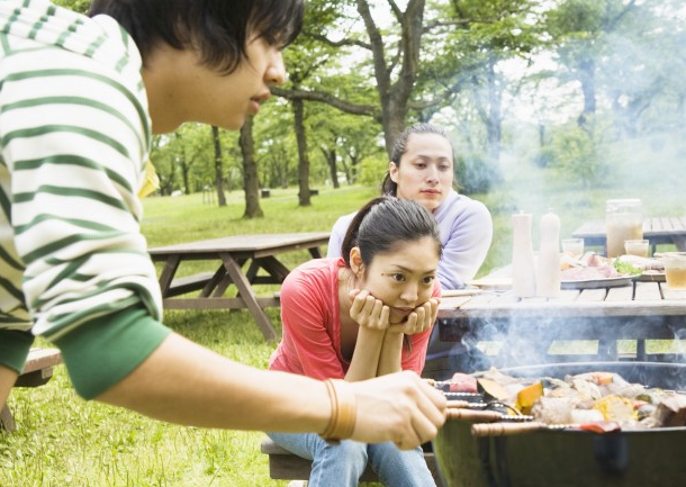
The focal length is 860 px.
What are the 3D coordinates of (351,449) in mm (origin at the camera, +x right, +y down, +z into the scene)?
(25, 604, 2502)

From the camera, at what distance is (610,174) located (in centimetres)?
1738

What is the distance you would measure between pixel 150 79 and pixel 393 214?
4.67 ft

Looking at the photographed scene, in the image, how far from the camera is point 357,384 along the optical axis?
1.24 meters

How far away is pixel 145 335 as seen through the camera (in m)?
1.01

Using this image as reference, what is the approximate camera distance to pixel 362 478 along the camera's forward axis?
2.70m

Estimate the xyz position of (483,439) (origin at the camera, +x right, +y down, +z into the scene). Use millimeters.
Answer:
(273, 382, 1652)

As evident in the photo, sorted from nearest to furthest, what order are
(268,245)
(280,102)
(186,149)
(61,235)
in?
(61,235) → (268,245) → (280,102) → (186,149)

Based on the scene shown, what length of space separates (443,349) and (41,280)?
9.44ft

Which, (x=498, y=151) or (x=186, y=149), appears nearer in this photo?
(x=498, y=151)

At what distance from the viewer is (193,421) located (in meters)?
1.06

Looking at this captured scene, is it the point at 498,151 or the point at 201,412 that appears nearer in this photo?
the point at 201,412

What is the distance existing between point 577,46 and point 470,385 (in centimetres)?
1675

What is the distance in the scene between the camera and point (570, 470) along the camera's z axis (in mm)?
1559

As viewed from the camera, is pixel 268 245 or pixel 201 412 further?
pixel 268 245

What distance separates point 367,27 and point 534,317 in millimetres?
11095

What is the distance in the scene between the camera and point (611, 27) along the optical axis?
20699 mm

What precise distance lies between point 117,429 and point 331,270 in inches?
90.1

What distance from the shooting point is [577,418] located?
1.78m

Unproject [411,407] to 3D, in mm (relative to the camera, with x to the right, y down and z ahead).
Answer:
(98, 237, 1230)

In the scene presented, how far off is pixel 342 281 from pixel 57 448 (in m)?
2.28

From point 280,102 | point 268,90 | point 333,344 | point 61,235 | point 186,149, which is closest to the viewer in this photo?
point 61,235

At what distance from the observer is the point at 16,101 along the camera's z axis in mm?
1020
